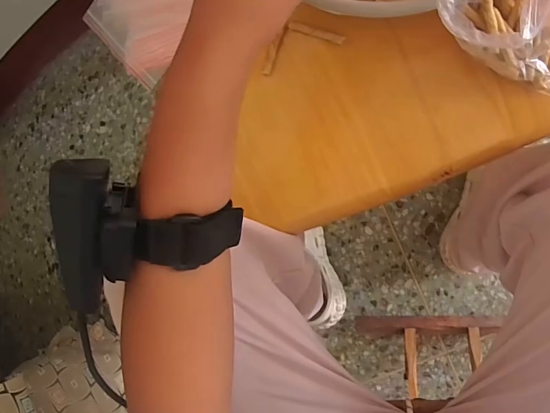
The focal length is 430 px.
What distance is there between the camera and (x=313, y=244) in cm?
70.5

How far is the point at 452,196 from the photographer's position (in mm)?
701

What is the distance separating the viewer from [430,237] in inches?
28.33

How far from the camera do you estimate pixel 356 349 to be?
778mm

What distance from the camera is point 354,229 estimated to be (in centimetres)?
75.4

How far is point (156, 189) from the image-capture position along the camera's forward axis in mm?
193

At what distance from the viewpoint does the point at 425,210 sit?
0.72m

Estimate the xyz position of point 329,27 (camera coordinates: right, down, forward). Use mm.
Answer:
(36, -147, 325)

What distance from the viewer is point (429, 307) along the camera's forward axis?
28.83 inches

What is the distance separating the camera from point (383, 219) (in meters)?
0.74
